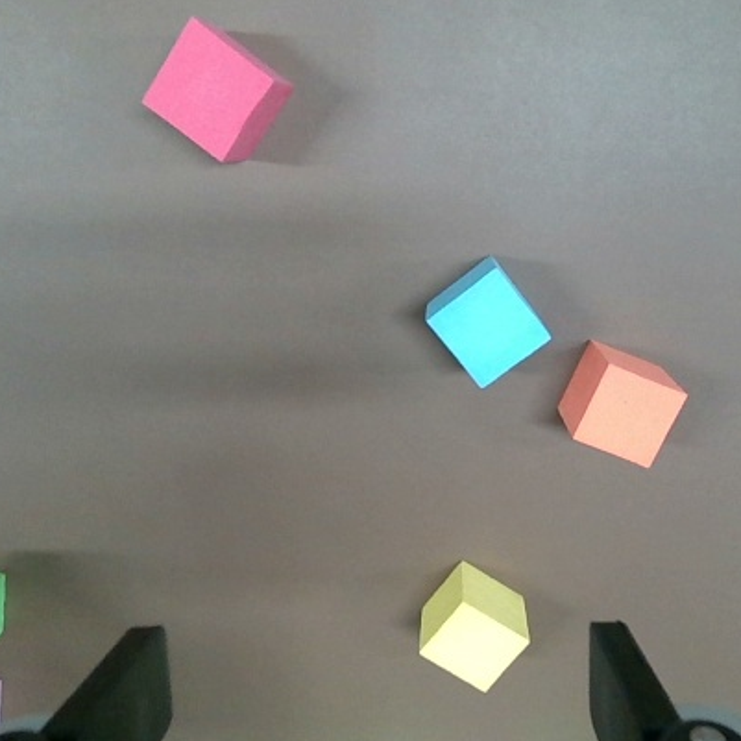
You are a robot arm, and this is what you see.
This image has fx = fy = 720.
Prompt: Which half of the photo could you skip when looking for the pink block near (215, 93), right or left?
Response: right

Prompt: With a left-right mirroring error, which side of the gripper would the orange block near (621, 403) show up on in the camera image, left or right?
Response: left

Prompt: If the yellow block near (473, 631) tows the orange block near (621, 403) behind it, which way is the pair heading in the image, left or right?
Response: left

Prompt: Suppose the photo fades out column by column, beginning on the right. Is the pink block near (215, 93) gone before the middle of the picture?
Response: no

